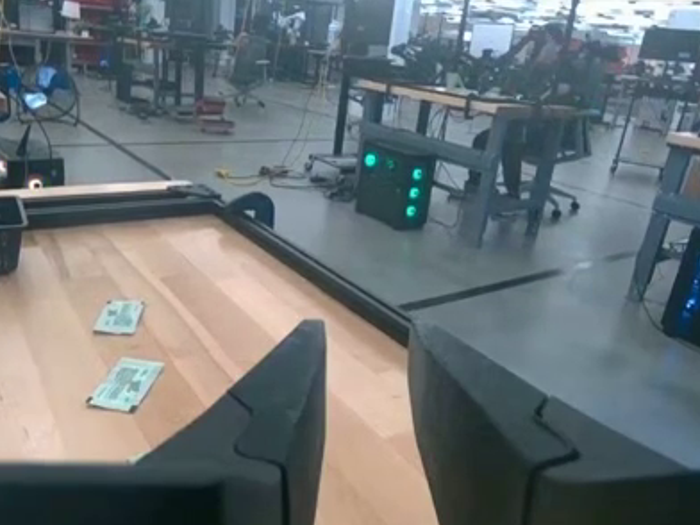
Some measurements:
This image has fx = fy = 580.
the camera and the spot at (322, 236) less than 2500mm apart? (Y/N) N
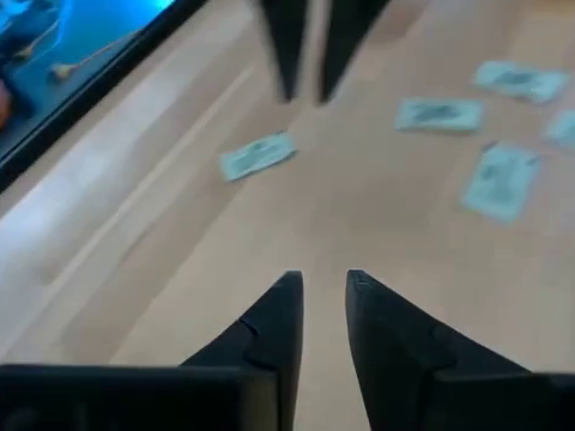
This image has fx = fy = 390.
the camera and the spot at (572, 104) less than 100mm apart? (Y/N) N
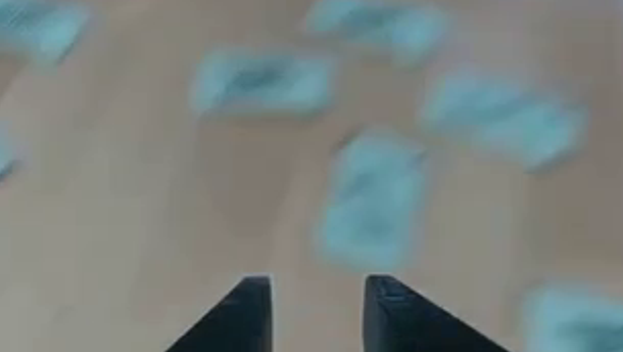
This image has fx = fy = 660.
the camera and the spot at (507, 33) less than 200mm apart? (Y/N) N
